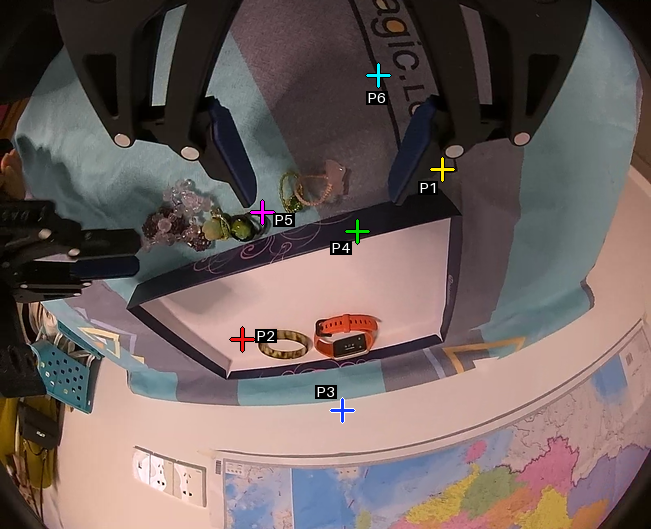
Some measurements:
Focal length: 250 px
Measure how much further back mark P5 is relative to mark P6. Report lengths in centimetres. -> 6.2
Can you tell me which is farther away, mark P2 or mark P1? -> mark P2
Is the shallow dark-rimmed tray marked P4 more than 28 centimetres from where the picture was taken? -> no
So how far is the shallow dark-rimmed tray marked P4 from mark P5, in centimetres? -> 6.6
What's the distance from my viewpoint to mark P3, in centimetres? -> 34.1
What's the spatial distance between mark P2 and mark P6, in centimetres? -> 29.6
